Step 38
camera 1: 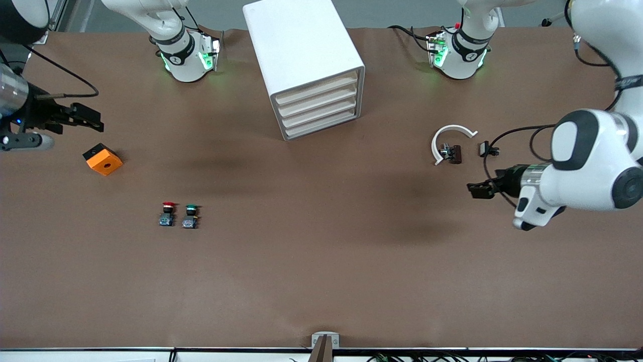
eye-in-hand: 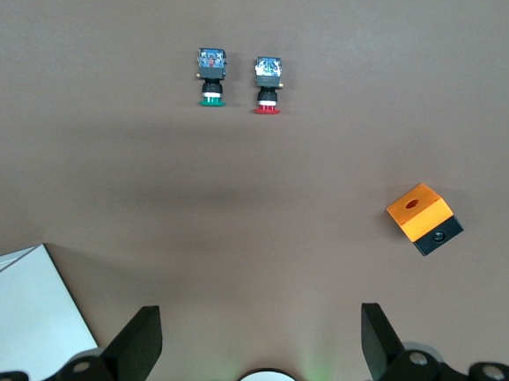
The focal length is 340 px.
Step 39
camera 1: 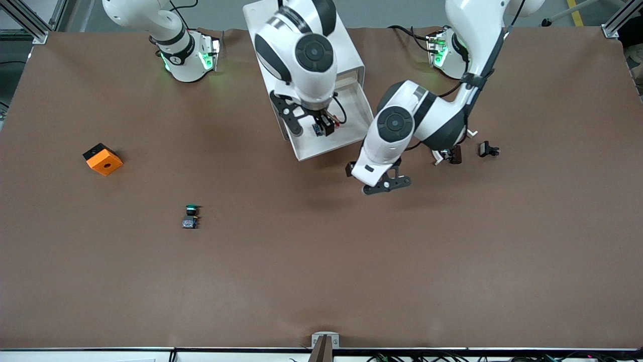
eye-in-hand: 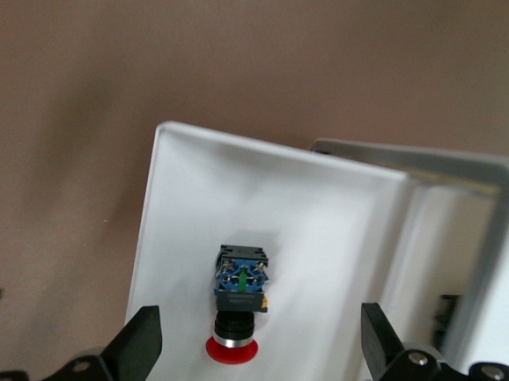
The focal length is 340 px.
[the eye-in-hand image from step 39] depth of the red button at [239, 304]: 22.6 centimeters
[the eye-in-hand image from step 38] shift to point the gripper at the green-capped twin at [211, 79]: left 8.9 centimeters / up 17.3 centimeters
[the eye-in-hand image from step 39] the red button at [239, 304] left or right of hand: left
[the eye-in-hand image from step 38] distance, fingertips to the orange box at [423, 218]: 39.0 centimeters
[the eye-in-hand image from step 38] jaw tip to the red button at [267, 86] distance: 37.7 centimeters
